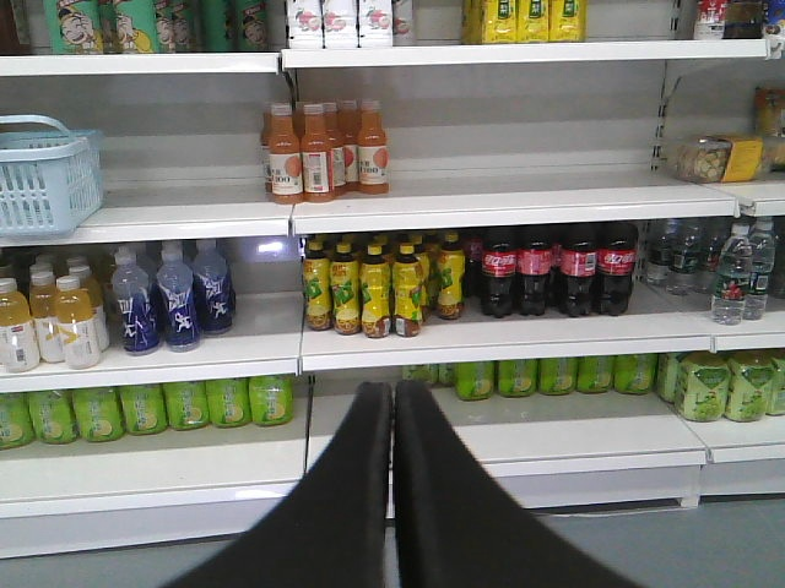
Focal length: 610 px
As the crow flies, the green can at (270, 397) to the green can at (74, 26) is 854 mm.
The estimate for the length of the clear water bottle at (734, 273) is 224 mm.
